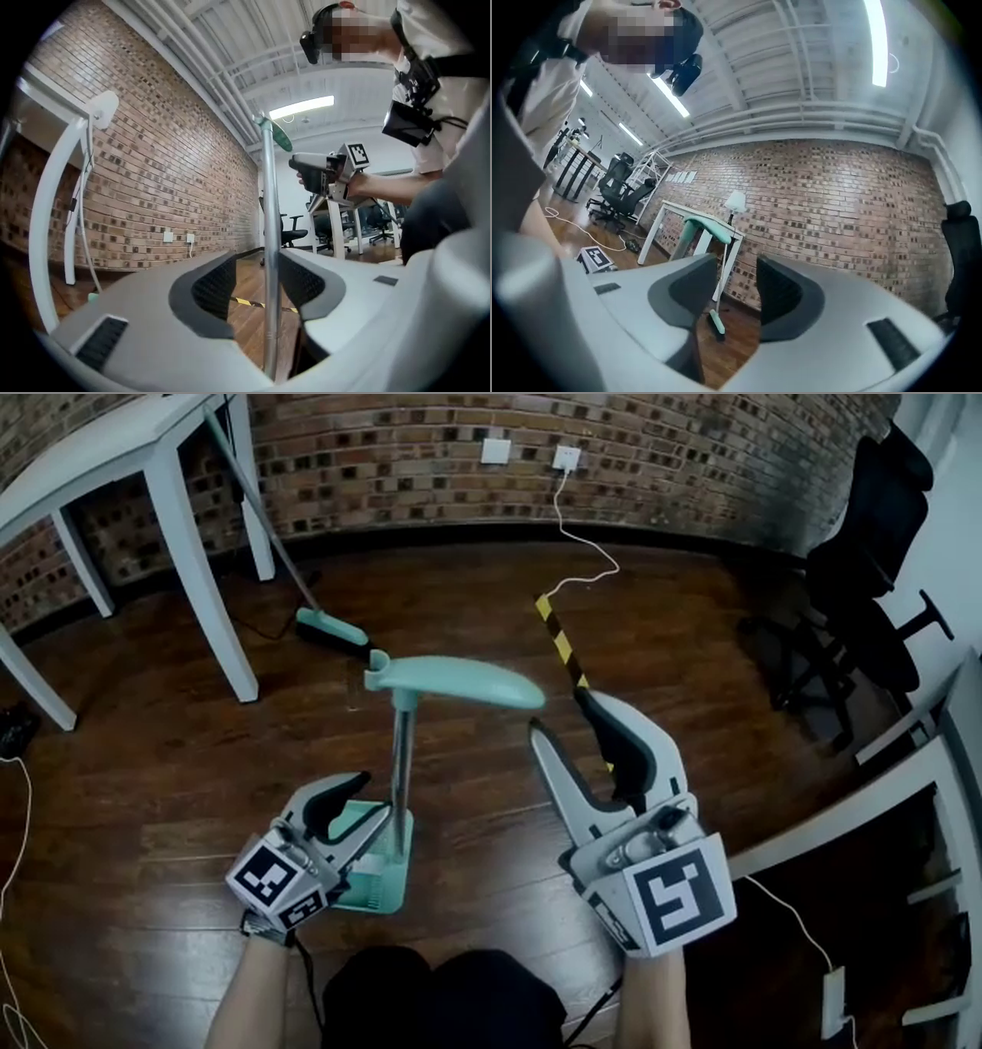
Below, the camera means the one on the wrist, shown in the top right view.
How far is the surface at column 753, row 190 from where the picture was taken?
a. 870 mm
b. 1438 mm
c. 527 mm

b

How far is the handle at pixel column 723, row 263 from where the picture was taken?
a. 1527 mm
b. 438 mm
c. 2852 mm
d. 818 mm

d

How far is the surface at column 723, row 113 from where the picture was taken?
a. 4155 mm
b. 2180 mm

b

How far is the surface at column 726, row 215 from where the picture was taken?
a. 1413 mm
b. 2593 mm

a

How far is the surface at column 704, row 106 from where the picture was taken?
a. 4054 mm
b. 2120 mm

b

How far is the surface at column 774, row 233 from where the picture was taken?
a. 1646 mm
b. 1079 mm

b

